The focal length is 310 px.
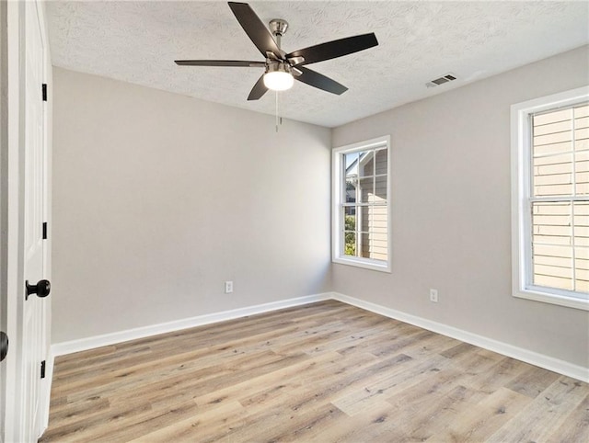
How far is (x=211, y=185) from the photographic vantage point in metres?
3.68

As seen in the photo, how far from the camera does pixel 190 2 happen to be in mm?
1984

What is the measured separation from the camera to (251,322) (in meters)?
3.71

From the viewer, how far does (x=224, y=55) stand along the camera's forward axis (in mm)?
2619

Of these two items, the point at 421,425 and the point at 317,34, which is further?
the point at 317,34

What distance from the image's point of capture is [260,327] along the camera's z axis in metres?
3.54

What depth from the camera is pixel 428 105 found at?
3547mm

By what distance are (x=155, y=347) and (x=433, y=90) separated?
3887 mm

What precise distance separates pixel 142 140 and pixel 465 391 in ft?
12.0

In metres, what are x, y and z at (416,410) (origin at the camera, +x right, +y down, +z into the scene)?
(0.81, 1.26, 2.07)

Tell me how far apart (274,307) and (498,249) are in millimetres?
2678

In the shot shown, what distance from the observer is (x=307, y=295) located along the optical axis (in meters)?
4.55

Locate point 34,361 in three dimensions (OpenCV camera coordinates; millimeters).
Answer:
(-1249, 674, 1495)

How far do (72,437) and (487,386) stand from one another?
2792mm

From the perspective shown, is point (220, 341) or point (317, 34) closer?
point (317, 34)

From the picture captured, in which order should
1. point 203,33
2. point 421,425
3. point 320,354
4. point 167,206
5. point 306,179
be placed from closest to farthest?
point 421,425 → point 203,33 → point 320,354 → point 167,206 → point 306,179

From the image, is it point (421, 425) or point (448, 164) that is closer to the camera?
point (421, 425)

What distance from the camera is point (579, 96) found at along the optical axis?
2.49 metres

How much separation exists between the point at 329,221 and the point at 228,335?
2298 millimetres

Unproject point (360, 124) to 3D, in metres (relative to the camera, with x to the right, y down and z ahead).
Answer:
(0.92, -1.36, 4.37)

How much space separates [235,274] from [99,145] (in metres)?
2.00

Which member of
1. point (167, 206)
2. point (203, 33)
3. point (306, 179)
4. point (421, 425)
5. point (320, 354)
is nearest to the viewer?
point (421, 425)

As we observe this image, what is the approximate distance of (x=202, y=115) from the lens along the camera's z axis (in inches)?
142
